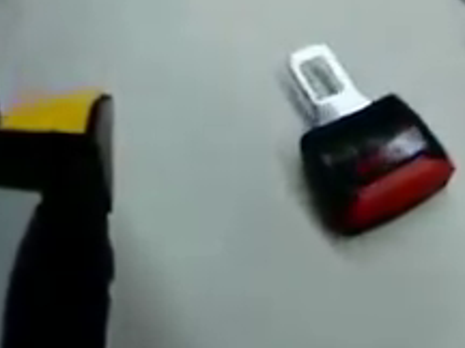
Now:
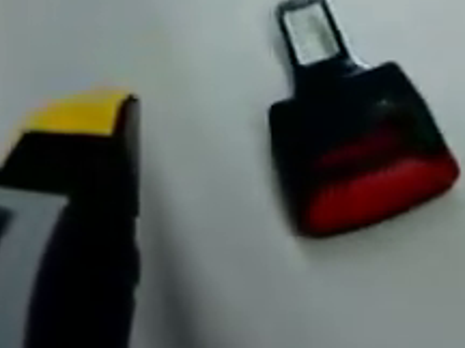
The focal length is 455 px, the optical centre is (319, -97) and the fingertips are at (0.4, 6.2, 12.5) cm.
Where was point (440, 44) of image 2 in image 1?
[419, 80]
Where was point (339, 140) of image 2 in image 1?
[361, 157]
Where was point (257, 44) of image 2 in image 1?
[271, 89]
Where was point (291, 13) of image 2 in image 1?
[299, 62]
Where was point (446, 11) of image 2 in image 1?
[420, 55]
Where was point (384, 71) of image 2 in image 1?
[387, 101]
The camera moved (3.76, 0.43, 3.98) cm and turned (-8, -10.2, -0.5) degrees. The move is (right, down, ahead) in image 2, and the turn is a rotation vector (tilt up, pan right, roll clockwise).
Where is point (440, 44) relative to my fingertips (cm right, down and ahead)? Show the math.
In image 1: (419, 80)
Lens distortion: significant, but it mostly cancels in the depth
Without the rotation = (419, 80) rotated by (8, 10.2, 0.5) degrees = (500, 19)
Disparity in x = 500 − 440 = 60 px
Pixels from centre = 500 − 319 = 181 px
Depth = (focal length × move right − pixels from centre × move ahead) / disparity = (455 × 3.76 − 181 × 3.98) / 60 = (1710.8 − 720.38) / 60 = 990.42 / 60 = 16.5 cm
Right of the camera ≈ 4.6 cm
Down from the camera ≈ 5.4 cm
Offset = (right, down, depth) − fingertips = (4.6, 5.4, 16.5) − (0.4, 6.2, 12.5) = (4.2, -0.8, 4.0) cm
Would closing now pinch that exact spot? no
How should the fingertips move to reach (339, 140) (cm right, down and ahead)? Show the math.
In image 1: (361, 157)
Lens distortion: significant, but it mostly cancels in the depth
Without the rotation = (361, 157) rotated by (8, 10.2, 0.5) degrees = (438, 86)
Disparity in x = 438 − 339 = 99 px
Pixels from centre = 438 − 319 = 119 px
Depth = (focal length × move right − pixels from centre × move ahead) / disparity = (455 × 3.76 − 119 × 3.98) / 99 = (1710.8 − 473.62) / 99 = 1237.18 / 99 = 12.5 cm
Right of the camera ≈ 0.6 cm
Down from the camera ≈ 7.2 cm
Offset = (right, down, depth) − fingertips = (0.6, 7.2, 12.5) − (0.4, 6.2, 12.5) = (0.2, 1.0, 0.0) cm
Would closing now pinch that exact spot? maybe
